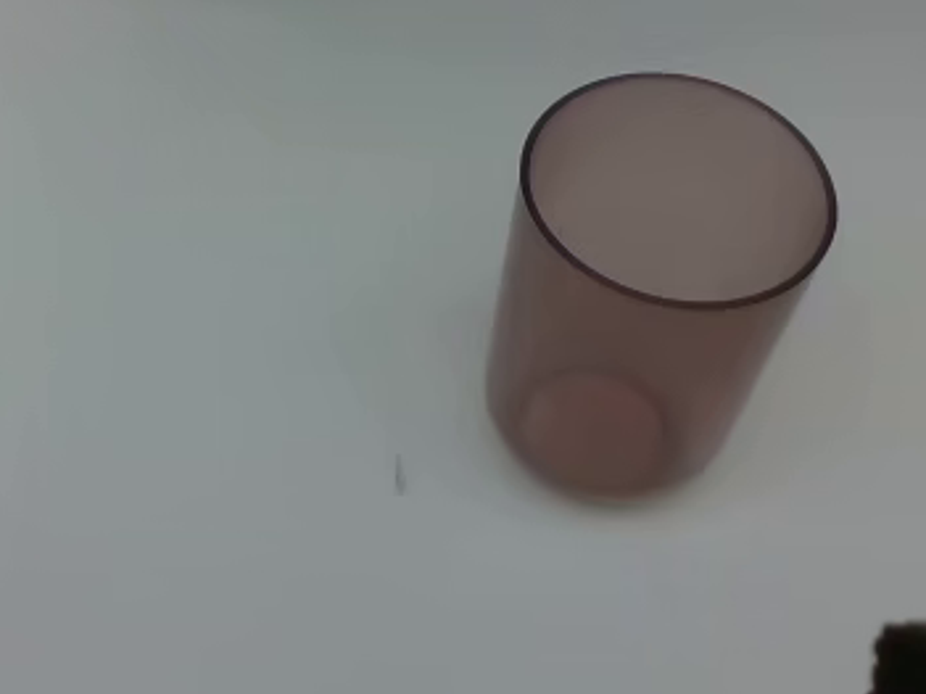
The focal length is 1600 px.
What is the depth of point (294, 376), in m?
0.431
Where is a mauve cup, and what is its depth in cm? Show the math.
Position in the image: (679, 212)
Endpoints: (629, 494), (696, 80)
Span in the image = √((696 - 629)² + (494 - 80)²) = 419 px
True span ≈ 10.4 cm
Distance from the camera = focal length · true span / span in the image = 1600 · 10.4 / 419 = 39.7 cm
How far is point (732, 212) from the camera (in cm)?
37.8
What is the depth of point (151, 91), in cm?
49.4
